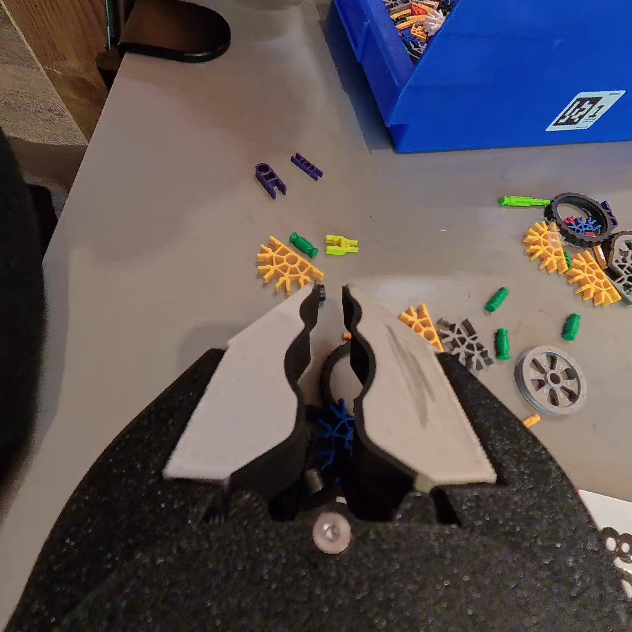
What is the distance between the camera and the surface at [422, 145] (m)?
The surface at [422, 145] sits about 0.227 m away.
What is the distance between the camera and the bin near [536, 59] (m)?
The bin near [536, 59] sits about 0.178 m away.
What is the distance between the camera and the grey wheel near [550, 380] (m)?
The grey wheel near [550, 380] sits about 0.178 m away.
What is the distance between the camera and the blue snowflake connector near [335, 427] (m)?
The blue snowflake connector near [335, 427] sits about 0.147 m away.
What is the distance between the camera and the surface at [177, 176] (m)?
The surface at [177, 176] sits about 0.204 m away.
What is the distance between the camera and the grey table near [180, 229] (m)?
The grey table near [180, 229] sits about 0.191 m away.
